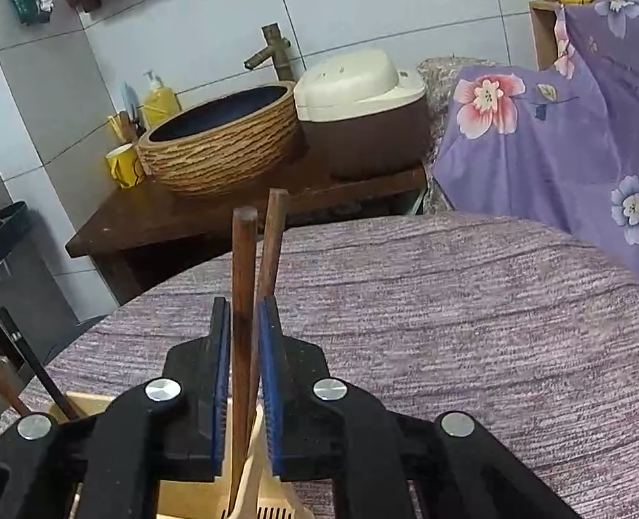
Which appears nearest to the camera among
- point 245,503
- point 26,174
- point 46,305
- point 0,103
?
point 245,503

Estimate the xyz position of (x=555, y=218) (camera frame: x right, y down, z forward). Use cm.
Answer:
(41.4, -5.5, 63.8)

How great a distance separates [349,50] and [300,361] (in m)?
1.074

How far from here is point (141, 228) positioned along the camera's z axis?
0.785m

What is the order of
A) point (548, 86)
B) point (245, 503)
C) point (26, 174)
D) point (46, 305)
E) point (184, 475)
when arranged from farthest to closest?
1. point (46, 305)
2. point (26, 174)
3. point (548, 86)
4. point (245, 503)
5. point (184, 475)

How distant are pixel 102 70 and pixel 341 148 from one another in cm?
83.3

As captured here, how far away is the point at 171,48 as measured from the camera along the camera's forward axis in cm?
98.5

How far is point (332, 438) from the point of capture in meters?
0.072

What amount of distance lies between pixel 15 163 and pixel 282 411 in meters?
1.009

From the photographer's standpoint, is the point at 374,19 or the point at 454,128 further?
the point at 374,19

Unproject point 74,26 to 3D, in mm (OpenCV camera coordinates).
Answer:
(-673, -649, 883)

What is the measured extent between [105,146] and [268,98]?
487 millimetres

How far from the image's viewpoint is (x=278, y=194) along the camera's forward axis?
153mm

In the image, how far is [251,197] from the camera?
2.510 ft

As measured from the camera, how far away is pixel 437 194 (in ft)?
2.347

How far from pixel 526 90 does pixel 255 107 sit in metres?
0.644

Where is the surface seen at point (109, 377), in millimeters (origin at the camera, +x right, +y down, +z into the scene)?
(-241, 149, 438)

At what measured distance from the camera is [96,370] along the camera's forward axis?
0.451 meters

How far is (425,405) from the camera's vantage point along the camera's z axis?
33.4 cm

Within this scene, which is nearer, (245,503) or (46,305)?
(245,503)

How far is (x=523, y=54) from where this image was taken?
3.215ft

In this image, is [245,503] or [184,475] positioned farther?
[245,503]
